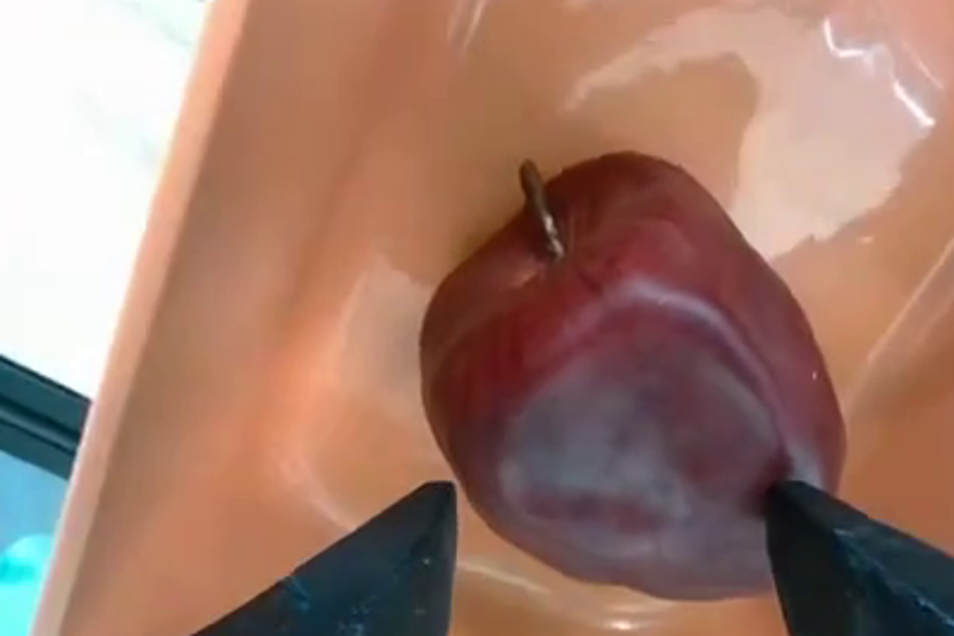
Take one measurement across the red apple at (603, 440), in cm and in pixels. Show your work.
True size: about 5.9 cm
Edge pixels: (531, 556), (736, 230)
Size in the image = sqrt((736 - 531)^2 + (556 - 230)^2) = 385 px
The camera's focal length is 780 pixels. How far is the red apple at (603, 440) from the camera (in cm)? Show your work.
Depth = focal length * true size / size in the image = 780 * 5.9 / 385 = 12.0 cm
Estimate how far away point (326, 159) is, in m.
0.118
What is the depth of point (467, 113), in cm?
13.4
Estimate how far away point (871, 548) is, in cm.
8.4
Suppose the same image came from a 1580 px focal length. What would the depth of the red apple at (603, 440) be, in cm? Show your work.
Depth = focal length * true size / size in the image = 1580 * 5.9 / 385 = 24.2 cm
